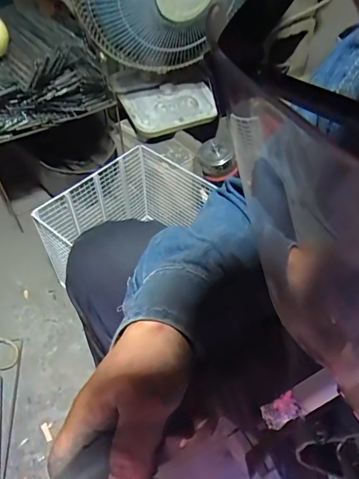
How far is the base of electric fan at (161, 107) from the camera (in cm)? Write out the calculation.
Edge pixels: (128, 118), (214, 98)
Real size ≈ 23.8 cm
Size in the image = √((214 - 128)² + (118 - 98)²) = 88 px
Focal length ≈ 380 px
Distance from the camera = focal length × real size / size in the image = 380 × 23.8 / 88 = 102.8 cm
